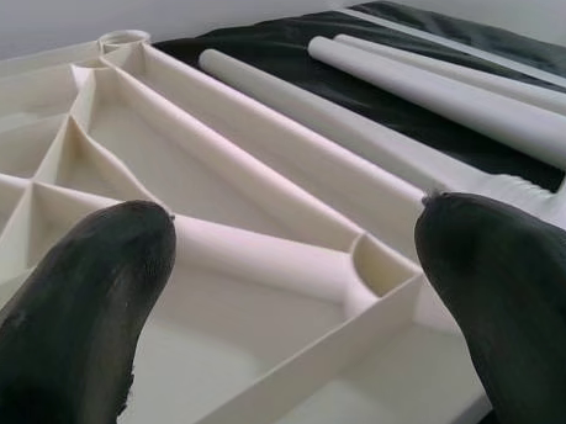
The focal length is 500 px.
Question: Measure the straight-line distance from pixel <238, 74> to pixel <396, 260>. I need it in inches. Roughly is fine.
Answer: Roughly 10 inches.

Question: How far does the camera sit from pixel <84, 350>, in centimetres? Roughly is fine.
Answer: Roughly 6 centimetres.

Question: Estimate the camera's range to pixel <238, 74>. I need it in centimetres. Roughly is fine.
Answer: Roughly 42 centimetres.

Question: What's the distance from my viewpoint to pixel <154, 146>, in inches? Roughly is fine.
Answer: Roughly 13 inches.

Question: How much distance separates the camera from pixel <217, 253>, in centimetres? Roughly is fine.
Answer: Roughly 24 centimetres.

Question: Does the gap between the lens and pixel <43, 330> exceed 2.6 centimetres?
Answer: Yes.

